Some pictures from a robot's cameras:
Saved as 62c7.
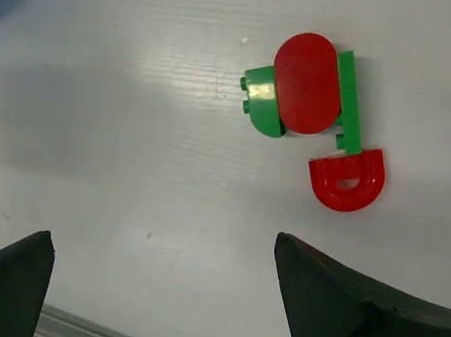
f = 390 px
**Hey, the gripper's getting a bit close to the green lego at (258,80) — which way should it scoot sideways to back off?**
left

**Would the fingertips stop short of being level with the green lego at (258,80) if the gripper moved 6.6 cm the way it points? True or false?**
true

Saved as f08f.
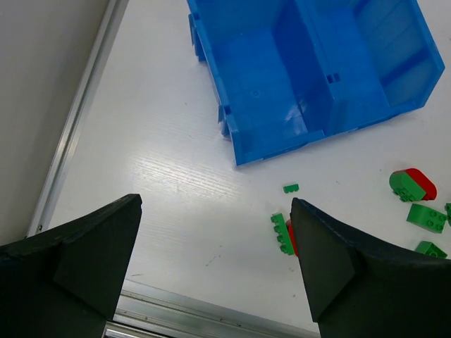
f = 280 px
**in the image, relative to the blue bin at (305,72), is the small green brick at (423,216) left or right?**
right

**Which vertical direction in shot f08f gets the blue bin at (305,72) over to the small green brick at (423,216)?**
down

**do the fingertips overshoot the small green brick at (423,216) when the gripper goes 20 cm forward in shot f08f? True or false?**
true

